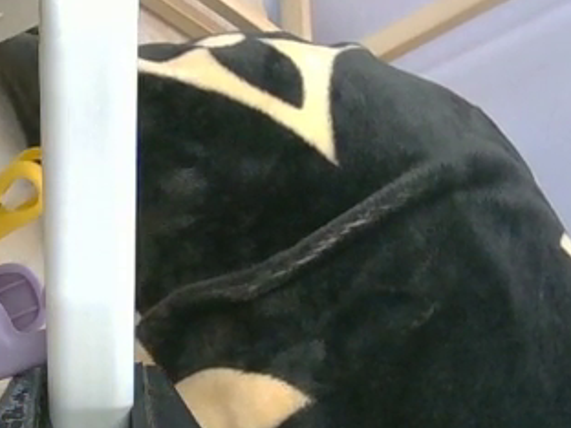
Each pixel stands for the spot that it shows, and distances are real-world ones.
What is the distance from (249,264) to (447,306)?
0.081 metres

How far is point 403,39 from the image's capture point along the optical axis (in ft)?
1.993

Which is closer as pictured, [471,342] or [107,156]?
[107,156]

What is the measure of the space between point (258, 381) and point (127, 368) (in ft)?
0.753

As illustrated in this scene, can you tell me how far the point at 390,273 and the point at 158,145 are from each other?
0.360ft

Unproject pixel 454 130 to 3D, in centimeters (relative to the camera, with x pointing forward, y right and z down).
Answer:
(39.3, 7.6, -3.8)

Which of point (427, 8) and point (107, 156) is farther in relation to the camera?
point (427, 8)

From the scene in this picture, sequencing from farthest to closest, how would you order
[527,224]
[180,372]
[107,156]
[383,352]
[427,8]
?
[427,8] → [527,224] → [180,372] → [383,352] → [107,156]

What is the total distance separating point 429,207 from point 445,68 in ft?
1.051

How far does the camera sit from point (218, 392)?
34.3 cm

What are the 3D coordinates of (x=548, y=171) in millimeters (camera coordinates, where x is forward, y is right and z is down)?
(603, 179, -29)

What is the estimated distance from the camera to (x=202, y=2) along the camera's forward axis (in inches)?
21.91

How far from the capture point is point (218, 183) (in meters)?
0.336

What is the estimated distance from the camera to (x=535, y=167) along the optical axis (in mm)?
608

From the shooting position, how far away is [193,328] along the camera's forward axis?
0.348 metres

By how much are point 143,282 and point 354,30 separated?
1.298 feet

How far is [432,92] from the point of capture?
415 mm

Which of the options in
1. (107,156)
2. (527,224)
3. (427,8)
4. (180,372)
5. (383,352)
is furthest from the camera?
(427,8)

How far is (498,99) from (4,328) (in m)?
0.555

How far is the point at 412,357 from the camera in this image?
32.7 centimetres

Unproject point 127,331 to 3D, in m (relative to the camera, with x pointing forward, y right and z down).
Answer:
(0.110, -0.023, 0.017)

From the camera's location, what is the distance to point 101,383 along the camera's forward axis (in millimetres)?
108
